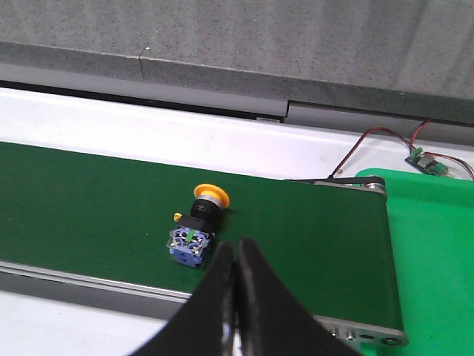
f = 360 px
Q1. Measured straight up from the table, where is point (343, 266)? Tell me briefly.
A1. It's 6.3 cm up.

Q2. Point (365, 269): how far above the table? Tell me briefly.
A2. It's 6.4 cm up.

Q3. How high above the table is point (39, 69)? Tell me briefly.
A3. Its height is 4.5 cm.

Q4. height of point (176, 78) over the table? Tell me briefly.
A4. Its height is 6.2 cm.

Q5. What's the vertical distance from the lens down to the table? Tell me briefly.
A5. The camera is at 36.8 cm.

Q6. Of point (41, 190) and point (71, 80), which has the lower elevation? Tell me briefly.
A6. Point (71, 80) is lower.

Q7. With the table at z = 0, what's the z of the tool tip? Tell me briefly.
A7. The drop is 26.2 cm.

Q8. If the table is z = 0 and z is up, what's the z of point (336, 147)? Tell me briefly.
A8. Its height is 0.0 cm.

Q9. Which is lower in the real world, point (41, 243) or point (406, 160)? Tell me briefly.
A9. It's point (406, 160).

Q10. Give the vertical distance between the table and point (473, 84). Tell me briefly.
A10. It's 9.0 cm up.

